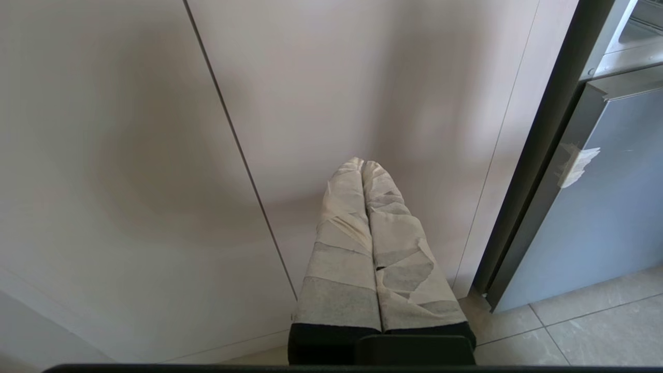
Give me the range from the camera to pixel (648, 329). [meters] about 1.025 m
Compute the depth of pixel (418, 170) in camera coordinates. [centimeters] about 64.4 cm
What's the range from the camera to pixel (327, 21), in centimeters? about 41.3 cm
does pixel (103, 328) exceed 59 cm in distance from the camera yes
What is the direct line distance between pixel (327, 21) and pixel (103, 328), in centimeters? about 80.7 cm
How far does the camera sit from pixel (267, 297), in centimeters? about 83.8 cm
